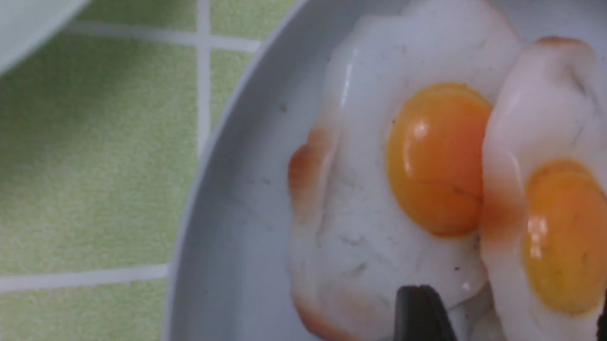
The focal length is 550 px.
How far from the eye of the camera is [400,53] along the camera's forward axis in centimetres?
14.1

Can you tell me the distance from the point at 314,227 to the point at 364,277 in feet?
0.062

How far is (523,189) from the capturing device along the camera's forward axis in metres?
0.134

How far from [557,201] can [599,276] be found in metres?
0.024

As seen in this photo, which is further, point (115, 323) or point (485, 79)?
point (485, 79)

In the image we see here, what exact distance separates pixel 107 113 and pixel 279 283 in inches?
2.08

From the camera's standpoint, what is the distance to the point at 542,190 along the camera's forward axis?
134mm

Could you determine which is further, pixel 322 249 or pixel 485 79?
pixel 485 79

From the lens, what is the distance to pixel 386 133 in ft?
0.454

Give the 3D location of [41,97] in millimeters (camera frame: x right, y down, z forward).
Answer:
(-51, -14, 108)

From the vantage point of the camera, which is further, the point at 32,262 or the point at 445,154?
the point at 445,154

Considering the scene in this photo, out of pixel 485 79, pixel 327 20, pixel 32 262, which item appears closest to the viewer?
pixel 32 262

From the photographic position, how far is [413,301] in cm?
10.3

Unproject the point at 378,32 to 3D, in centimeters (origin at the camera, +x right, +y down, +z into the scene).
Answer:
(1.9, -3.4, 13.9)

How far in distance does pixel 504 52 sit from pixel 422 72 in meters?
0.031

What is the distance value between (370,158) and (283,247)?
3.1cm

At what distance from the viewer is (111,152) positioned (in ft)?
0.374

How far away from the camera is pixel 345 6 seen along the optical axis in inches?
5.12

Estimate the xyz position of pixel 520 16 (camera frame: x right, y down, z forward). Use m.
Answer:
(0.063, -0.045, 0.164)

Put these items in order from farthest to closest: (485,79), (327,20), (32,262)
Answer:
(485,79)
(327,20)
(32,262)

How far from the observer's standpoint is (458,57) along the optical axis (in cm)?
15.0

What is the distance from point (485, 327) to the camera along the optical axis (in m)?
0.149
